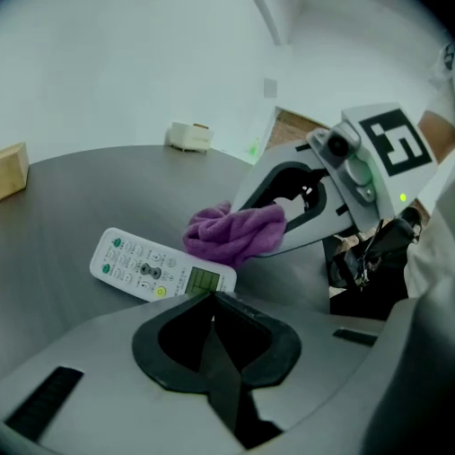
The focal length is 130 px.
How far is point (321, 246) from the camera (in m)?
0.255
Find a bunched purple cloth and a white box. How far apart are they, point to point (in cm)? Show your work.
Bunched purple cloth: pixel (233, 233), depth ≈ 10.3 cm
White box: pixel (188, 135), depth ≈ 56.9 cm
Gap across the image ≈ 45.5 cm
Depth gap = 56.9 - 10.3 = 46.6 cm
Total distance = √(gap across the image² + depth gap²) = √(45.5² + 46.6²) = 65.1 cm
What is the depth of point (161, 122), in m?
0.569
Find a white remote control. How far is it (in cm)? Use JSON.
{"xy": [155, 266], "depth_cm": 10.6}
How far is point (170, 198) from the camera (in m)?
0.241
